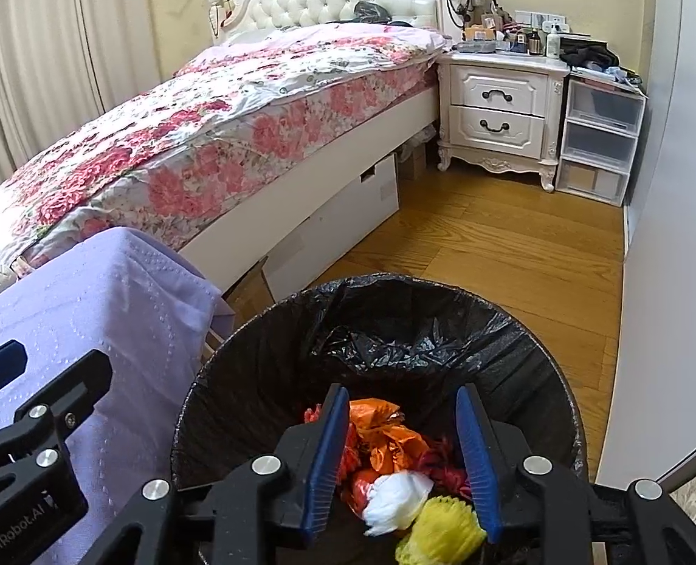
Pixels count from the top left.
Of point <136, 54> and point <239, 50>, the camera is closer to point <239, 50>.
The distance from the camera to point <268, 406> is 30.6 centimeters.
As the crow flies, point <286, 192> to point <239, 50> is 145.4 centimeters.
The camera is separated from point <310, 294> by 31.4 centimeters.
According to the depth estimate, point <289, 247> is 105.3 centimeters from the camera.
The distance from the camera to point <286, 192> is 93.6 centimeters.
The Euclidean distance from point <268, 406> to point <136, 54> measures 322.4 centimeters.
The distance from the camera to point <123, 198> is 57.3 centimeters.
